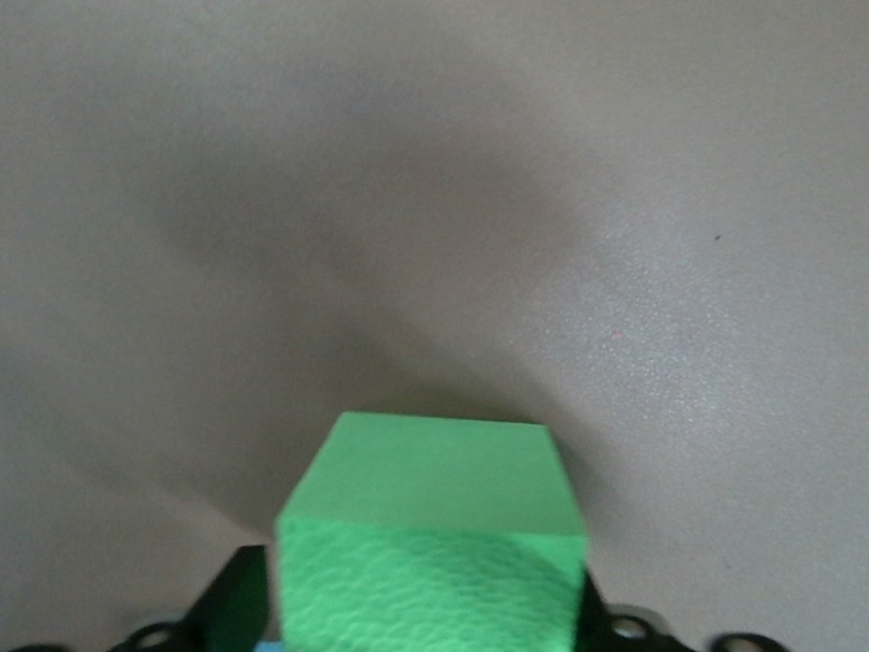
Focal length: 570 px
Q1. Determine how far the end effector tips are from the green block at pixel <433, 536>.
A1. about 0.067 m

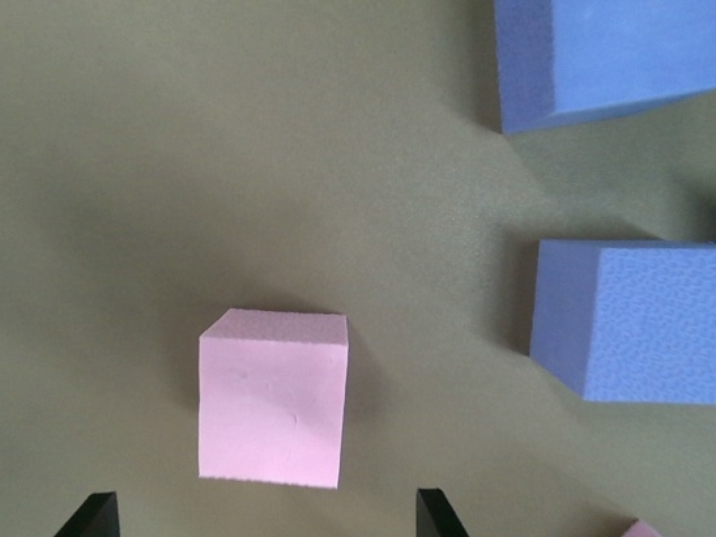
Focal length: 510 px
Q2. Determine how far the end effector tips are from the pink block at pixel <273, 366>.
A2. about 0.051 m

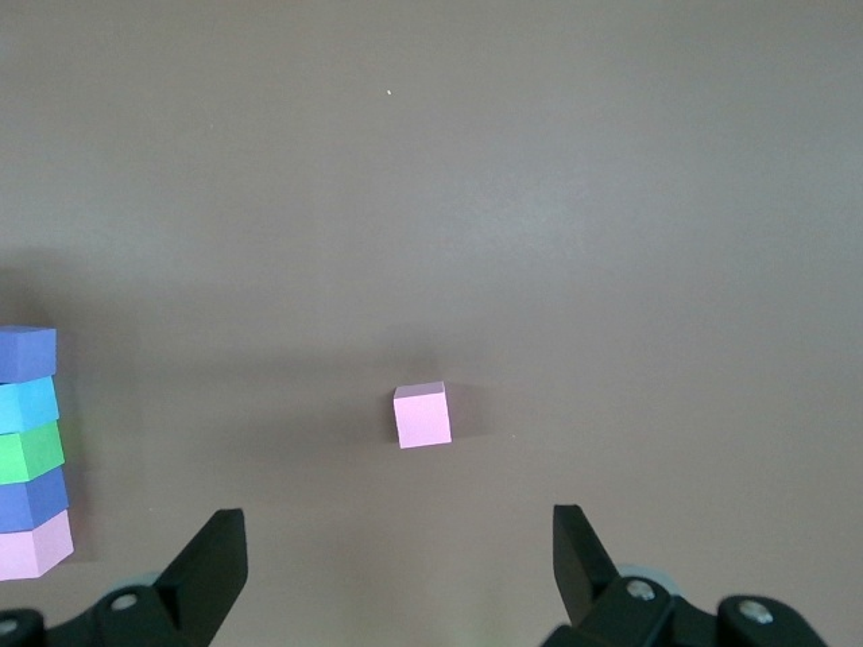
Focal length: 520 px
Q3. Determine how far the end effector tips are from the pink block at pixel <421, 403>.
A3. about 0.441 m

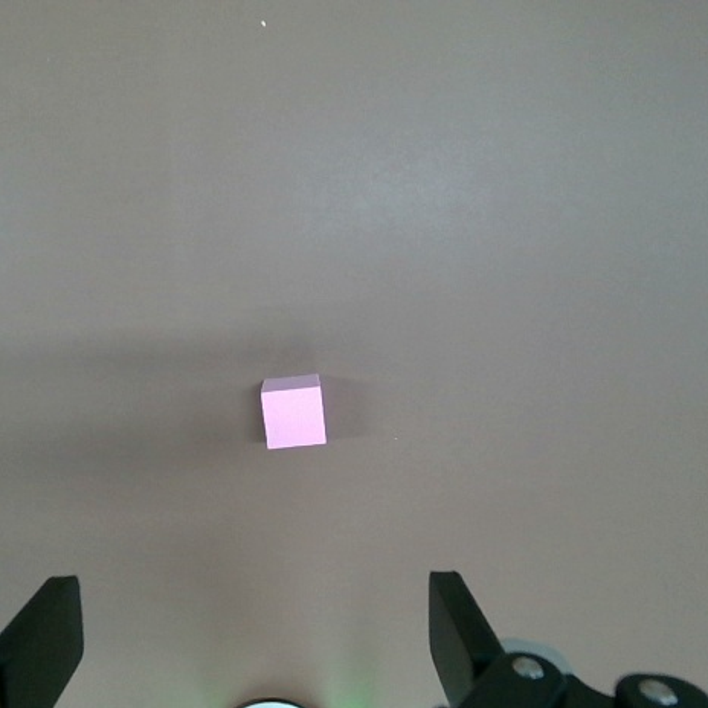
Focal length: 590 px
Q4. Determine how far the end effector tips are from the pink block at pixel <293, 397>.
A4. about 0.431 m

